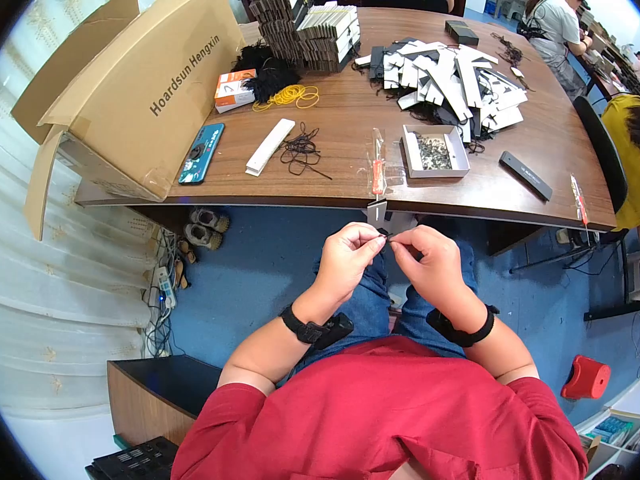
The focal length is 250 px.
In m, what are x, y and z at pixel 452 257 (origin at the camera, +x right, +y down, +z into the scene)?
(0.157, 0.022, 0.265)

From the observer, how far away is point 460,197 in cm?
36.9

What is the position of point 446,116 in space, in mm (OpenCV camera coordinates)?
(238, -233, 381)

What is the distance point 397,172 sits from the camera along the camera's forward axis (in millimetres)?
393

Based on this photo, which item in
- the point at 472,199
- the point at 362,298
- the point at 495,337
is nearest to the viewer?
the point at 495,337

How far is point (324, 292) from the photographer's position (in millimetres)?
315

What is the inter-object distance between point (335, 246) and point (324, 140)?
22.8cm

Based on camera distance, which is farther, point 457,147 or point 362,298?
point 362,298

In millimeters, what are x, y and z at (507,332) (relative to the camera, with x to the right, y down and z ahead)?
(271, 139, 265)

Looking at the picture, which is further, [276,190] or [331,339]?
[276,190]

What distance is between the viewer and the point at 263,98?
1.625ft

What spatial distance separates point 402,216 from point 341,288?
0.730 metres

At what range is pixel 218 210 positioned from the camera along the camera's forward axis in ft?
4.082

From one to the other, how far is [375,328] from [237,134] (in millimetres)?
519

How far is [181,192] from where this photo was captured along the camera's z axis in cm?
46.9

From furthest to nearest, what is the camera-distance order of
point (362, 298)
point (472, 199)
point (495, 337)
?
point (362, 298), point (472, 199), point (495, 337)

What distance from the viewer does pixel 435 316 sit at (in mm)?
343

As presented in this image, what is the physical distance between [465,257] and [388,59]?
1.617 ft

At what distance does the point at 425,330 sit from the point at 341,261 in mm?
293

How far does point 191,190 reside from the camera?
46.2 centimetres

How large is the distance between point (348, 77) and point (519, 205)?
469 mm

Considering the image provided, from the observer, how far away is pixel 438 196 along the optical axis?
14.81 inches
